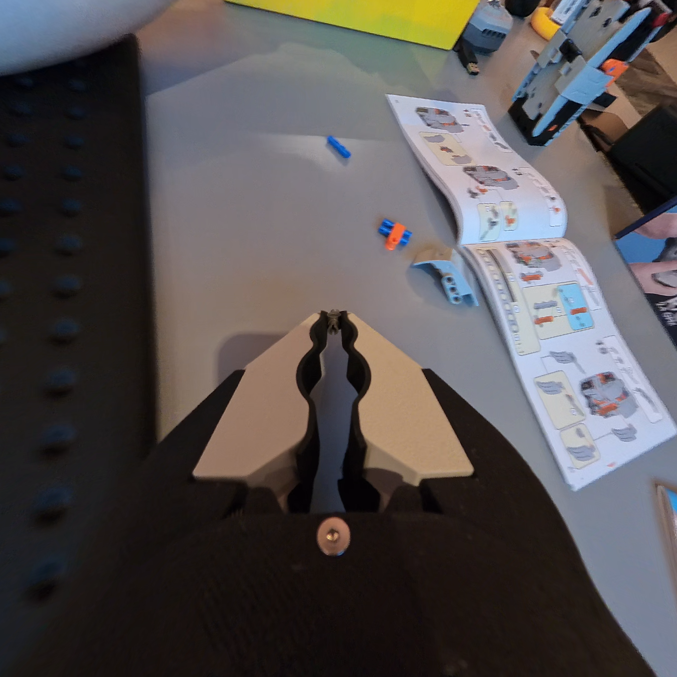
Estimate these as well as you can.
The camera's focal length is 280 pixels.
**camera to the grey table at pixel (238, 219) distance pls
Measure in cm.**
19 centimeters

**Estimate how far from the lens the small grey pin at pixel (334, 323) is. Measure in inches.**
6 inches

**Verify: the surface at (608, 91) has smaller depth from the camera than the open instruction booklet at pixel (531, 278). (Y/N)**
N

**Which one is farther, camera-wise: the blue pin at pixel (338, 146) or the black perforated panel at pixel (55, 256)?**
the blue pin

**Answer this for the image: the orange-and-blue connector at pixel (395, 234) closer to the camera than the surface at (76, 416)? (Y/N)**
N

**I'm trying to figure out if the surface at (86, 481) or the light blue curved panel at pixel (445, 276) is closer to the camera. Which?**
the surface at (86, 481)

